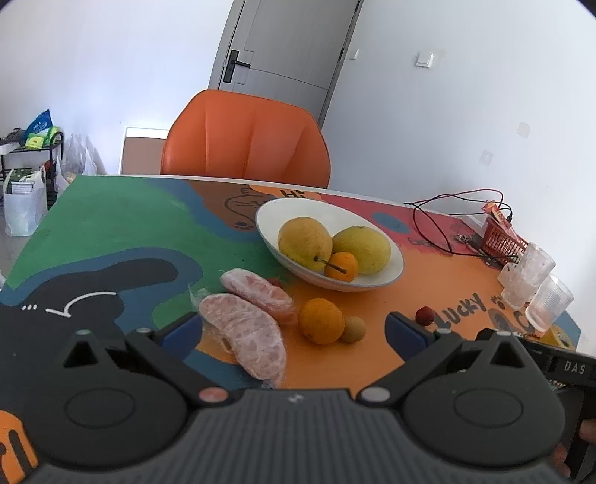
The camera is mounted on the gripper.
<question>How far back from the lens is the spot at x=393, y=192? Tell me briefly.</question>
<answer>From the viewpoint of this photo, the spot at x=393, y=192 is 132.2 cm away.</answer>
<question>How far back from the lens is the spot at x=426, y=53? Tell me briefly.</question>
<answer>From the viewpoint of this photo, the spot at x=426, y=53 is 101.9 cm away.</answer>
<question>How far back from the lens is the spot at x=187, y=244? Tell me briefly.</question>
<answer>From the viewpoint of this photo, the spot at x=187, y=244 is 32.1 cm away.</answer>
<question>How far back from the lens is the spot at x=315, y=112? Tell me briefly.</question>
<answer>From the viewpoint of this photo, the spot at x=315, y=112 is 190.0 cm away.</answer>
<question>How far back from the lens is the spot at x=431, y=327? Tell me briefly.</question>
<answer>From the viewpoint of this photo, the spot at x=431, y=327 is 31.2 cm away.</answer>
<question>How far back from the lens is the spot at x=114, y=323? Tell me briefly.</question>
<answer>From the viewpoint of this photo, the spot at x=114, y=323 is 19.5 cm away.</answer>
